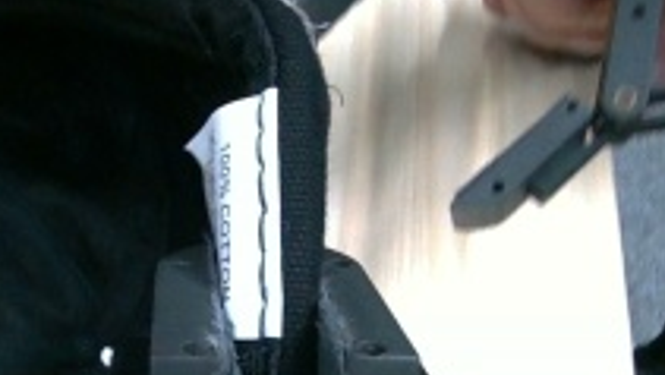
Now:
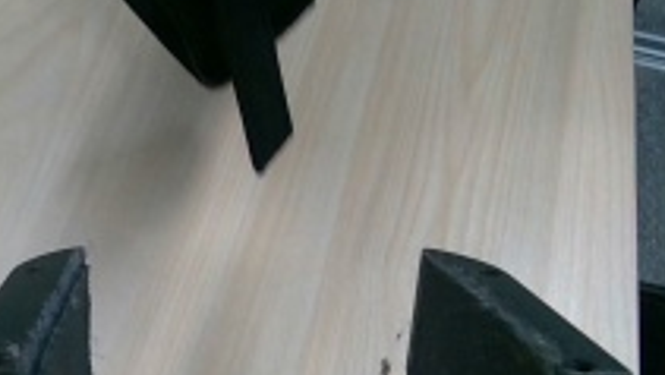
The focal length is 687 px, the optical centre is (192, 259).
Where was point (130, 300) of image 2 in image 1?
out of view
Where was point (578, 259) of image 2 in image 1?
out of view
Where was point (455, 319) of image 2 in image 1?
on the gripper
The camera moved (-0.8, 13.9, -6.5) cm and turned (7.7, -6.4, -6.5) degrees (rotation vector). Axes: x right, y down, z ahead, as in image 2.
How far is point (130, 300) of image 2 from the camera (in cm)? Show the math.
Match in image 1: out of view, so can't triangulate
Estimated depth ≈ 23.3 cm
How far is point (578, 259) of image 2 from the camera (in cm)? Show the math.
Match in image 1: out of view, so can't triangulate
Estimated depth ≈ 24.4 cm
